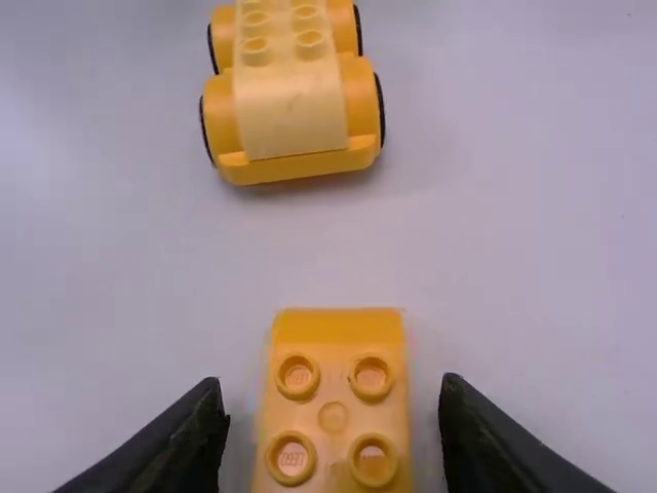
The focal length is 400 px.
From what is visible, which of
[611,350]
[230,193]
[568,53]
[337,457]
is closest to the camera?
[337,457]

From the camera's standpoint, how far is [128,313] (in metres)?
0.123

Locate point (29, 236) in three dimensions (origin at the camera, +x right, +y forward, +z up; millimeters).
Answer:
(-107, 142, 5)

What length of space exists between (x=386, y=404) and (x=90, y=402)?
82 mm

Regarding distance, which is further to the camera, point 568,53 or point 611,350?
point 568,53

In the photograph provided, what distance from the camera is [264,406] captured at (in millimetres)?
85

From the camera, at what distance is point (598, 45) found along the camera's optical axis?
7.13 inches

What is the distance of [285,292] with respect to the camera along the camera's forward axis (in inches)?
4.85

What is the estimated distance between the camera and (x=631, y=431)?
0.316ft

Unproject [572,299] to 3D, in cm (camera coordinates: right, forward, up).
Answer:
(7.0, 11.6, -1.4)

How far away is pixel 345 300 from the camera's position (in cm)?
12.0

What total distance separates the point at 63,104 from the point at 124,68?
34 mm

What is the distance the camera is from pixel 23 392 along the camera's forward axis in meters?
0.111

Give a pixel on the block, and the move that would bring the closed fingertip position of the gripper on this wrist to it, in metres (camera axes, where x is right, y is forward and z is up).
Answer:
[333,415], offset (0.000, -0.013, 0.001)

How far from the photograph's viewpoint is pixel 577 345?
0.355 feet

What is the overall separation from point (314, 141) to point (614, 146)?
0.369ft

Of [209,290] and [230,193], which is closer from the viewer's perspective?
[209,290]

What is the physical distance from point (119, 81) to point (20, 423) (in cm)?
15.4
